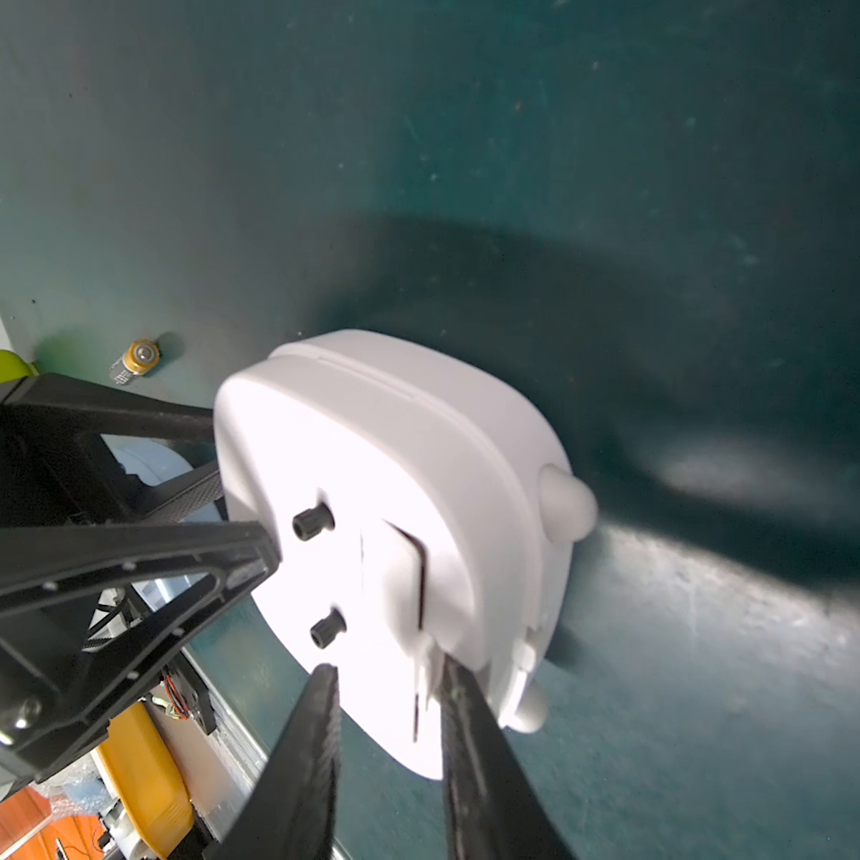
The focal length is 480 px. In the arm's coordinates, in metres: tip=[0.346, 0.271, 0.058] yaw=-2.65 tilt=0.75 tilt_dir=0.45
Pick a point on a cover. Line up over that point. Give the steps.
Cover: pixel (394, 581)
Spot straight below the gripper: (420, 654)
Gap right in the picture ≈ -0.007 m
Gap up in the picture ≈ 0.015 m
Picture right, in the arm's axes = (cos(yaw), sin(yaw)) = (cos(-2.65), sin(-2.65)) = (-0.882, -0.472)
Picture up, in the arm's axes = (-sin(yaw), cos(yaw)) = (0.472, -0.882)
Move = gap right × picture right + gap up × picture up = -0.007 × (-0.882, -0.472) + 0.015 × (0.472, -0.882) = (0.013, -0.010) m
New position = tip + move = (0.346, 0.271) + (0.013, -0.010) = (0.359, 0.261) m
Length of the move = √(0.013² + (-0.010)²) = 0.016 m
Lined up to begin with (within 0.02 m)? 0.016 < 0.02, so yes
